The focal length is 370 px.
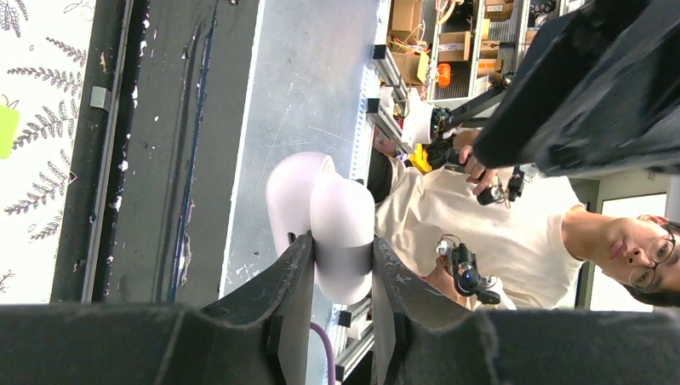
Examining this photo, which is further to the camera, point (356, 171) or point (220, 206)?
point (356, 171)

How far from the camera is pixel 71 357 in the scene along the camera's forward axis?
31mm

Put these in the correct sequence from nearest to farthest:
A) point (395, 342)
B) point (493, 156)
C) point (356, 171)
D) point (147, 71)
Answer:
point (395, 342), point (493, 156), point (147, 71), point (356, 171)

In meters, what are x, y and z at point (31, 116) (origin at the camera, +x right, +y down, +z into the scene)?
(-0.167, -0.041, 0.200)

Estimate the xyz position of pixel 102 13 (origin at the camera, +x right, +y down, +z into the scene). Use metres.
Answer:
(-0.148, -0.112, 0.231)

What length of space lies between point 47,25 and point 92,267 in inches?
5.78

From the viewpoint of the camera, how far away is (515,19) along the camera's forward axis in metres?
3.543

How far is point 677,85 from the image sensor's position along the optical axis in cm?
11.1

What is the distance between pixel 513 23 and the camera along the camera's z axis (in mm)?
3551

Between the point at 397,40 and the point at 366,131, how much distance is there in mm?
3073

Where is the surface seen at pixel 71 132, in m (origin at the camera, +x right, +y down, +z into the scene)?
(-0.160, -0.036, 0.220)

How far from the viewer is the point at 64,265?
22.6cm

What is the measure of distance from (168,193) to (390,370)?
0.262 meters

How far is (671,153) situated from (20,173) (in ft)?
0.958

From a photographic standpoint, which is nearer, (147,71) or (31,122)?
(31,122)

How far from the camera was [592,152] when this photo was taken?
4.64 inches

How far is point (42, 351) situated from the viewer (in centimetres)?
3.2

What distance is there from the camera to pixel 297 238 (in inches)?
5.37

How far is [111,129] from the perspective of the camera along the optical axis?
24.5 cm

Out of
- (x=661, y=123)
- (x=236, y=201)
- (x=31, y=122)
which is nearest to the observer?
(x=661, y=123)

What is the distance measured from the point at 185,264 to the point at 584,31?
312 millimetres

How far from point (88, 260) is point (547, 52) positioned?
0.926 ft

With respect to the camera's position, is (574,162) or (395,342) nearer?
(395,342)
